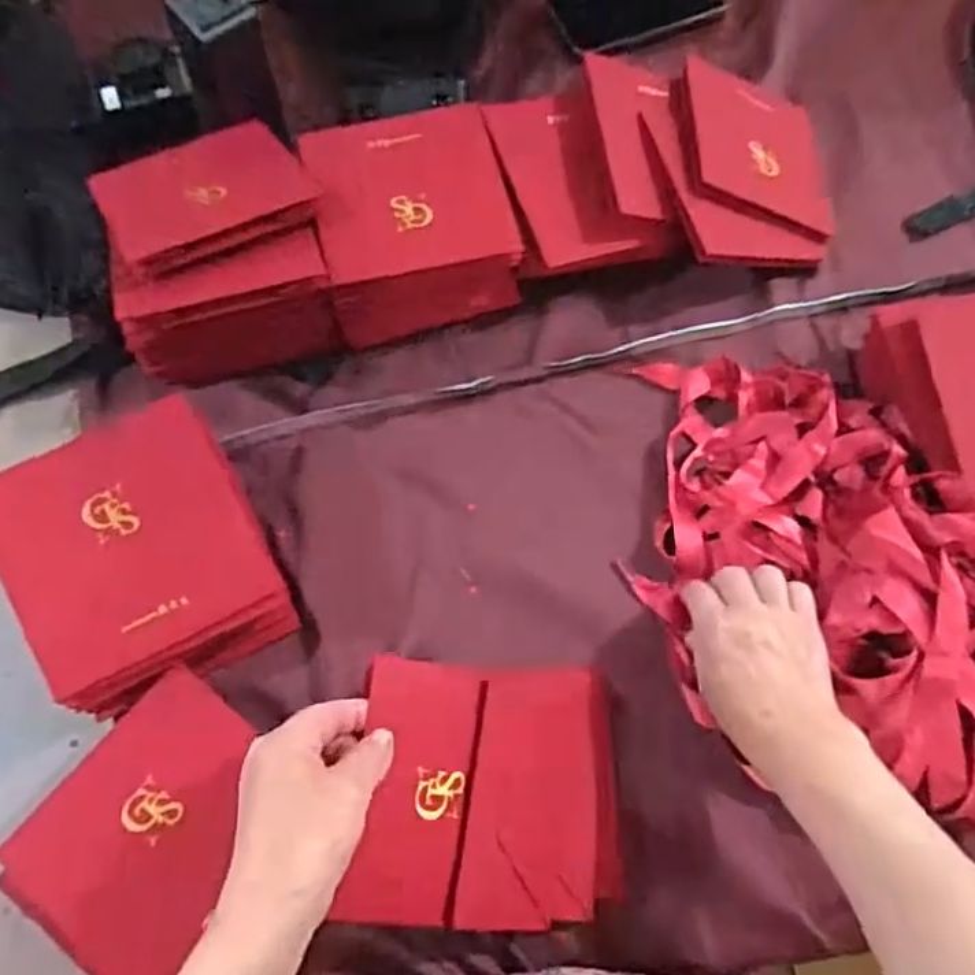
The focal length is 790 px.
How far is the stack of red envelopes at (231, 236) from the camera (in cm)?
58.9
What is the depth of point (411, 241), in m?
0.580
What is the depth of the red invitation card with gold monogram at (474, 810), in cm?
47.7
